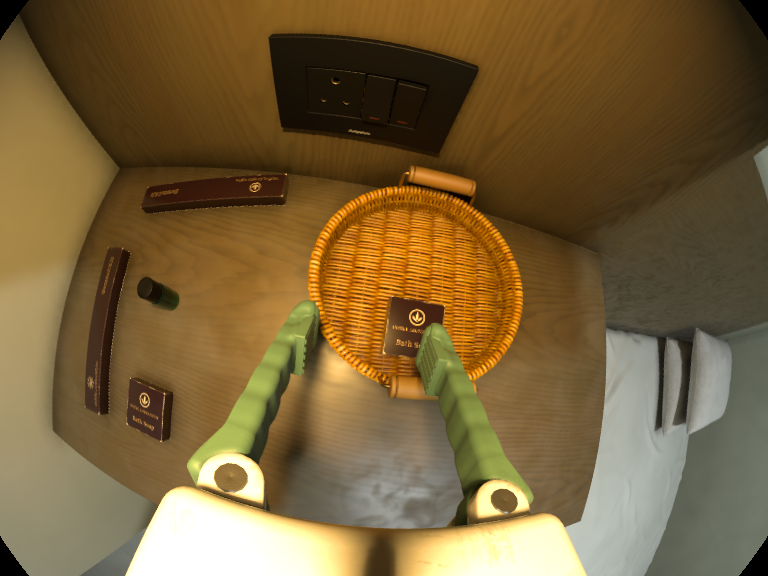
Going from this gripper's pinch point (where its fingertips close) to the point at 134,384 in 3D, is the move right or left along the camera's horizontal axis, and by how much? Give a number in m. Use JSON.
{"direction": "left", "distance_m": 0.246}

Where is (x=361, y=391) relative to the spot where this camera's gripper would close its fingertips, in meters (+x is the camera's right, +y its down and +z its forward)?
(-0.012, 0.065, 0.070)

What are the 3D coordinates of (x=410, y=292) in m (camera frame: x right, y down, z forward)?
(0.026, 0.004, 0.271)

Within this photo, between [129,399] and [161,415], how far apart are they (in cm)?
4.8

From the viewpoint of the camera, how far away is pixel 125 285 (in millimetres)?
227

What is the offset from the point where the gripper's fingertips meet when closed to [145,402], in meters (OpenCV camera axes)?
(-0.229, 0.083, 0.011)

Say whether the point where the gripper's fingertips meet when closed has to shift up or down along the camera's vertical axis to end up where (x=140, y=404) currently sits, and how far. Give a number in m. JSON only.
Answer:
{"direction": "down", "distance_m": 0.087}

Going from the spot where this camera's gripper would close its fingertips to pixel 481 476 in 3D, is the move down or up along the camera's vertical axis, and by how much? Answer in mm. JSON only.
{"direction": "down", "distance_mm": 33}

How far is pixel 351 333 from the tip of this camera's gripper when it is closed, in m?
0.081

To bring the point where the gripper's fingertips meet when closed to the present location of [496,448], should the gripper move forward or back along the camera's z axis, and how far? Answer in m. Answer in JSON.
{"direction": "back", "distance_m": 0.090}

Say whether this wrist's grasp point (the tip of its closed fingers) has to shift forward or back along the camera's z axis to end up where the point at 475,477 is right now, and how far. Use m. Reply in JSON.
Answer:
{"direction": "back", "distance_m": 0.096}

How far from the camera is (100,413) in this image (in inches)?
6.55

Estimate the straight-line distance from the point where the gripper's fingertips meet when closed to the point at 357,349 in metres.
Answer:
0.079

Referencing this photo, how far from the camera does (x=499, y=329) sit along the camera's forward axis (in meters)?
0.262

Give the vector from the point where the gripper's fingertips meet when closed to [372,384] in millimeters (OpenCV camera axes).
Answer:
(-2, 59, 74)

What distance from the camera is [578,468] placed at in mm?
247

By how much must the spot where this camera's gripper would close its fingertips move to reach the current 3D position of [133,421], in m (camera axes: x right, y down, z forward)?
(-0.249, 0.106, 0.002)

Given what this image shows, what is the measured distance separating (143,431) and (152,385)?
0.170 feet

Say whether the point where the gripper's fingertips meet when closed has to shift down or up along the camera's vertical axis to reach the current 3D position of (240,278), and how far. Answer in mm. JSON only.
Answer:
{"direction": "up", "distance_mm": 41}
